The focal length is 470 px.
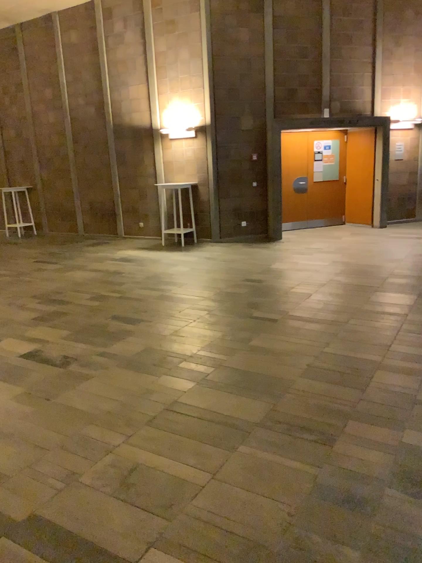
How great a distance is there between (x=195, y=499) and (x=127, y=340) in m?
2.14

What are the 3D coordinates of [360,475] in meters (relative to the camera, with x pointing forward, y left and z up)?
(2.25, -0.73, -0.96)

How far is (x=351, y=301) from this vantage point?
4883 millimetres

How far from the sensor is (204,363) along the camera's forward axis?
3.62 meters

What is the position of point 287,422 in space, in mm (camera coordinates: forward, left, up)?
(2746, -458, -864)

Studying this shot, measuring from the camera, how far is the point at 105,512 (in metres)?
2.09

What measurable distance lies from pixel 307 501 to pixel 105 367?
6.51 feet

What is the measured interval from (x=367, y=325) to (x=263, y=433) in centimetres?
197

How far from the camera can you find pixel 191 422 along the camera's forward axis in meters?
2.79

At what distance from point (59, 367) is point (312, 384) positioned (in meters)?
1.93

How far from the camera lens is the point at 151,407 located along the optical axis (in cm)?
298

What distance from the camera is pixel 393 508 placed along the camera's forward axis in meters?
2.04

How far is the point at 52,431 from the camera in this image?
109 inches

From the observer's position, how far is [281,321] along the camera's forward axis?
4461 mm

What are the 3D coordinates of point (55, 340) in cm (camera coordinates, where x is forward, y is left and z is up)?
(424, 141, -60)

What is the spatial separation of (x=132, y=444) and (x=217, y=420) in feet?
1.73

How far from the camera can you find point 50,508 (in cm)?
214

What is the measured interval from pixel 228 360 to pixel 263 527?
1725 mm
